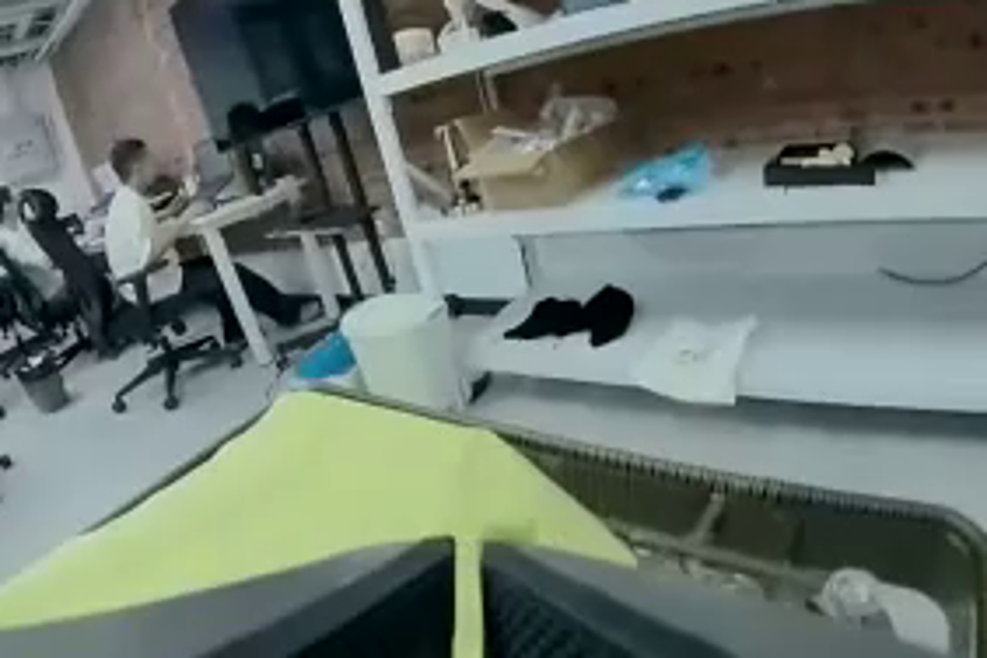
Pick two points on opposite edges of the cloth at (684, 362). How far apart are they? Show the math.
Physical size ≈ 25.4 cm
Edge pixels: (635, 362), (740, 362)
Apparent size = 740 − 635 = 105 px
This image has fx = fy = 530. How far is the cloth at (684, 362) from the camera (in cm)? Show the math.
Depth = focal length × physical size / apparent size = 530 × 25.4 / 105 = 128.2 cm
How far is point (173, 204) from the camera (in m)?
2.601
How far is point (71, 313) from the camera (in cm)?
309.3
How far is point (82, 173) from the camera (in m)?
4.490
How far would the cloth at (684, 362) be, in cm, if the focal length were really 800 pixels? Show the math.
Depth = focal length × physical size / apparent size = 800 × 25.4 / 105 = 193.5 cm
